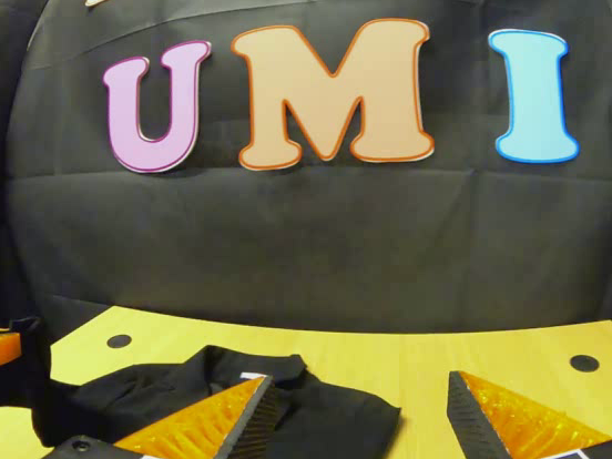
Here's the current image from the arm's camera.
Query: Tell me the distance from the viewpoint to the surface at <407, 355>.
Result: Approximately 0.56m.
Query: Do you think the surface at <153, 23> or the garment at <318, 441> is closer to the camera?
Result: The garment at <318, 441> is nearer the lens.
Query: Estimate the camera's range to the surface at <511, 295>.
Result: Roughly 0.62m from the viewpoint.
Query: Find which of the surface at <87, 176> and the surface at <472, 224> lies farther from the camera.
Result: I'd go with the surface at <87, 176>.
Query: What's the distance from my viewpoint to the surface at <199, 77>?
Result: About 0.66m from the camera.
